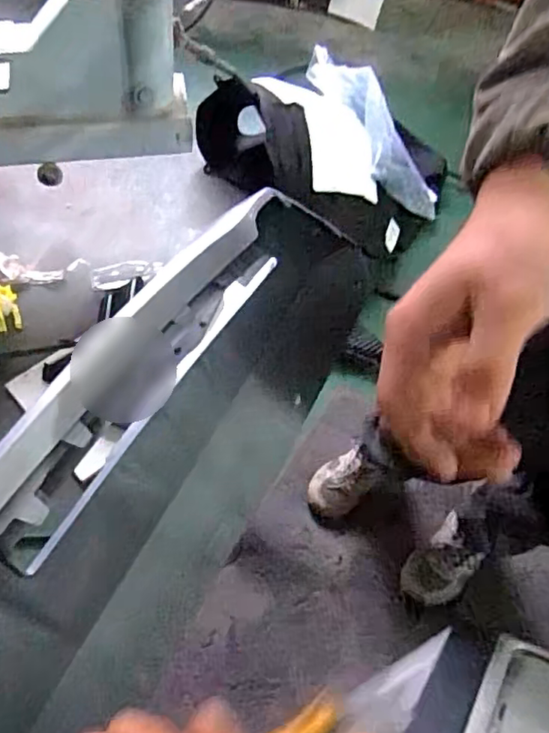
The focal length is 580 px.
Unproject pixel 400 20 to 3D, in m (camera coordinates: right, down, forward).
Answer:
(0.488, -1.415, 2.538)

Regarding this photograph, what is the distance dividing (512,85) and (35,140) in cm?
133.2

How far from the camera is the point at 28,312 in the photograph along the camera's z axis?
156.7 cm

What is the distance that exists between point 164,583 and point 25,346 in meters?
1.195

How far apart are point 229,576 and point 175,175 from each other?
4.120 feet

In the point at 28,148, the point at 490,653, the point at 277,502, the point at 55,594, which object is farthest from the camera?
the point at 28,148

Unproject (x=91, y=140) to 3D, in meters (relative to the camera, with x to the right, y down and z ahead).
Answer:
(-0.463, -0.556, 1.404)

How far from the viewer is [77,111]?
135.0 cm

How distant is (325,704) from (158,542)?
0.344 meters

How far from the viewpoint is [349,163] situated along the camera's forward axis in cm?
165.3

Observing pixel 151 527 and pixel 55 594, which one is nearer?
pixel 55 594

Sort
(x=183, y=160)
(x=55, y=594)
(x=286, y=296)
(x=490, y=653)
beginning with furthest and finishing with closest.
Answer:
1. (x=183, y=160)
2. (x=490, y=653)
3. (x=286, y=296)
4. (x=55, y=594)

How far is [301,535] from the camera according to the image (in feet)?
4.044

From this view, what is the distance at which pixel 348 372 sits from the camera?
153.3 centimetres

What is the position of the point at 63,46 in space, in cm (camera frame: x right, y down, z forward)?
(-47.3, -70.3, 124.9)

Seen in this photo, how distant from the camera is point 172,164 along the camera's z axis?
6.089ft

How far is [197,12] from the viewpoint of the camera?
236.9 centimetres

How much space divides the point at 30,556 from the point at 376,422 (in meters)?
0.835

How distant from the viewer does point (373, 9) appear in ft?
8.147

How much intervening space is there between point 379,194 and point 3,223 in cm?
116.3

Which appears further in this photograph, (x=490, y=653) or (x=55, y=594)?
(x=490, y=653)

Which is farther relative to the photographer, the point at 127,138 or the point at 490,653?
the point at 127,138

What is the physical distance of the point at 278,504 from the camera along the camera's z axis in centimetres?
124.5
